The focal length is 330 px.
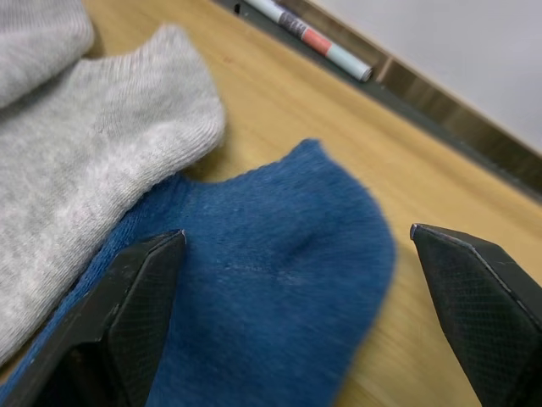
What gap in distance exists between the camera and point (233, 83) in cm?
15.2

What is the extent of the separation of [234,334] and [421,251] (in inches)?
2.37

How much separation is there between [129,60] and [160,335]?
12.4cm

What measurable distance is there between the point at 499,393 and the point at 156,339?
0.239 ft

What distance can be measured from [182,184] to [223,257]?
0.106ft

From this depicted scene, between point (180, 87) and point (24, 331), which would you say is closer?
point (24, 331)

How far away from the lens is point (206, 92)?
14.5 cm

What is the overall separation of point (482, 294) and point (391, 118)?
0.102m

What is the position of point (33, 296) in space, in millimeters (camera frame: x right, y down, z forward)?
(-70, 27, 95)

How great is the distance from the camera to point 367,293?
0.105 meters

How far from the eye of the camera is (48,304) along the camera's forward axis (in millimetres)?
95

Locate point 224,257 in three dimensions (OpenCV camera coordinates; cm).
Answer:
(-1.5, 1.8, 10.6)

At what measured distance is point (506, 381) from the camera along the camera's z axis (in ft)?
0.205

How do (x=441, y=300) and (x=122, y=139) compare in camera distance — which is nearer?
(x=441, y=300)

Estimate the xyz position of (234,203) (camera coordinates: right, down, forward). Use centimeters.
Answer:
(-1.3, 0.1, 11.6)

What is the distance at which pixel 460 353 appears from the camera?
78 millimetres

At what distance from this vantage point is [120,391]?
61 mm

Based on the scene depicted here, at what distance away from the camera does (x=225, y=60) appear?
15.9 cm

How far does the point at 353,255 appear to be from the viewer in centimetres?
11.0

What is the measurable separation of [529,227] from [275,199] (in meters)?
0.106

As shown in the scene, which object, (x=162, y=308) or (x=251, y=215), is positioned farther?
(x=251, y=215)
